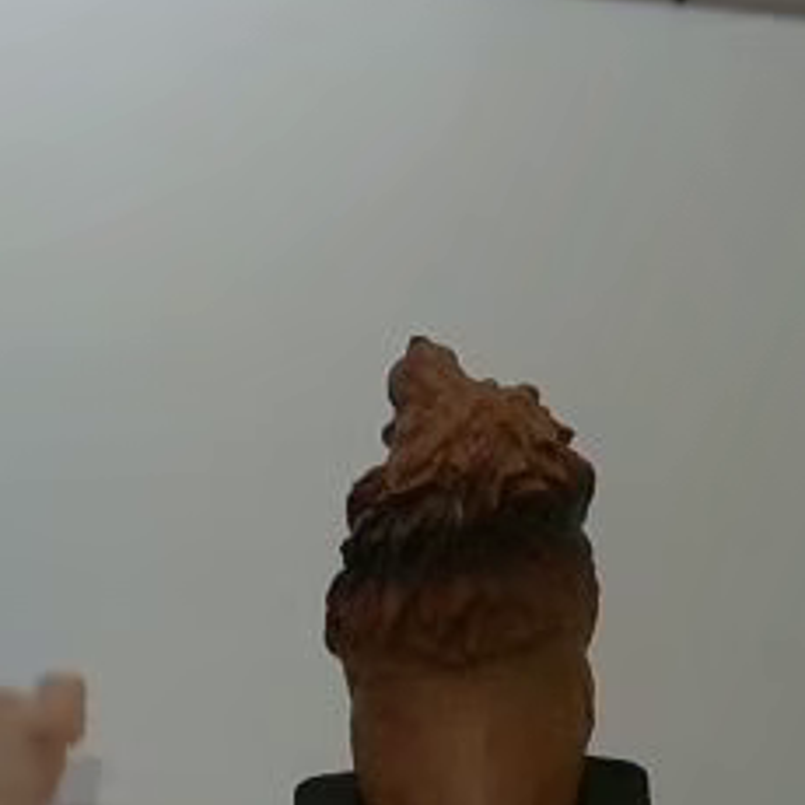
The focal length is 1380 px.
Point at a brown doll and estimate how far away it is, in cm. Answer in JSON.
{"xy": [453, 673], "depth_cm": 15.9}
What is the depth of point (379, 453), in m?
0.328
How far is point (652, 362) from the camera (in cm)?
35.8
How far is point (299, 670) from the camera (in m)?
0.283
